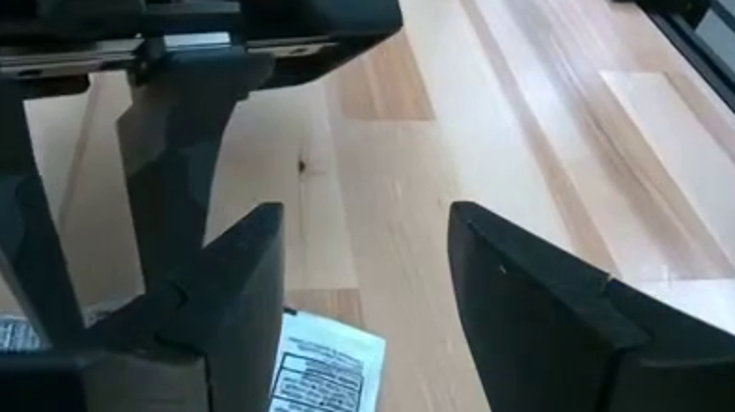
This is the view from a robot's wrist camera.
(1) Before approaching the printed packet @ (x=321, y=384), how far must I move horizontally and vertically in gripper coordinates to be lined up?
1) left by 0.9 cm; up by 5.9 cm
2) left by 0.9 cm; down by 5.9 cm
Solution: 2
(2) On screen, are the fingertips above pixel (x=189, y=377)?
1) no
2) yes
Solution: 2
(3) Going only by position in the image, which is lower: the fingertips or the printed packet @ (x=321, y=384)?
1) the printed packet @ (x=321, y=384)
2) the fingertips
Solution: 1
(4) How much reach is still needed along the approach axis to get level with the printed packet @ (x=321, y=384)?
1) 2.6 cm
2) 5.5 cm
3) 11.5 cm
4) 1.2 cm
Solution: 1
